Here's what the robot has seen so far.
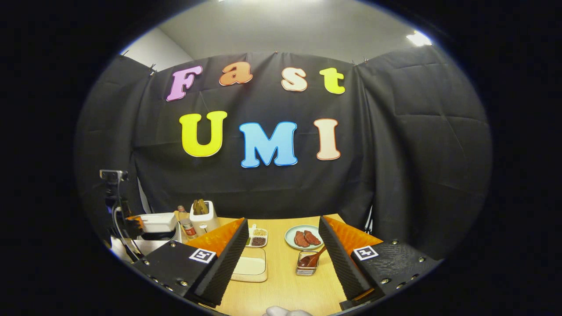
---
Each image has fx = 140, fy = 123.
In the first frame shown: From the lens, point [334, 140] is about 886mm away.
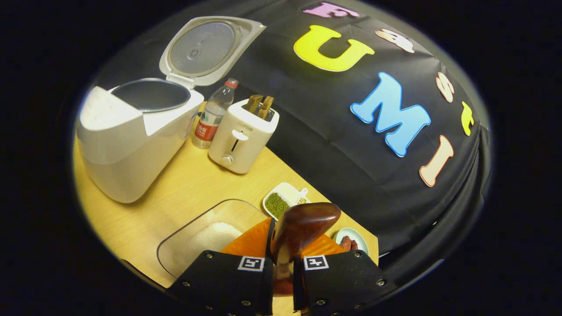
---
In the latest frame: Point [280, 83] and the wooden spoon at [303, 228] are 602mm apart.
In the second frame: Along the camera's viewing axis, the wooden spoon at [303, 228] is 60mm out.
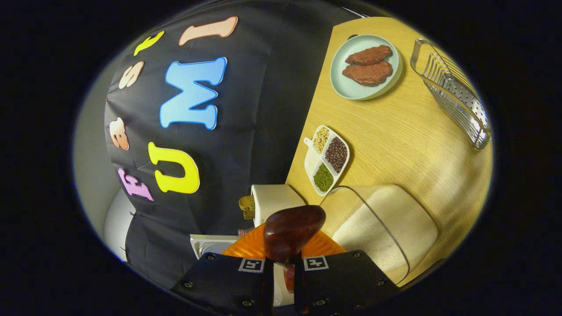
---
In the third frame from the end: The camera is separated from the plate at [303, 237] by 575mm.
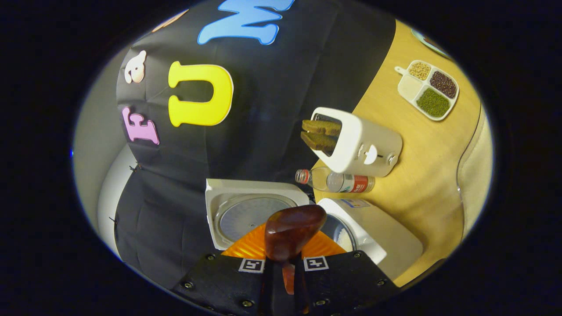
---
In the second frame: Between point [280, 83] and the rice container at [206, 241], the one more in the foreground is the rice container at [206, 241].
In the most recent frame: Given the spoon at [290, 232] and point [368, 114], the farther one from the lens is point [368, 114].
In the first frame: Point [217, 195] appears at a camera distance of 805mm.
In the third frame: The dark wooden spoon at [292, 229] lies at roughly 66mm from the camera.
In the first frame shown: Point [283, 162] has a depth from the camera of 849mm.
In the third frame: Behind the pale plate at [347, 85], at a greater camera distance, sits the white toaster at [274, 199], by 144mm.
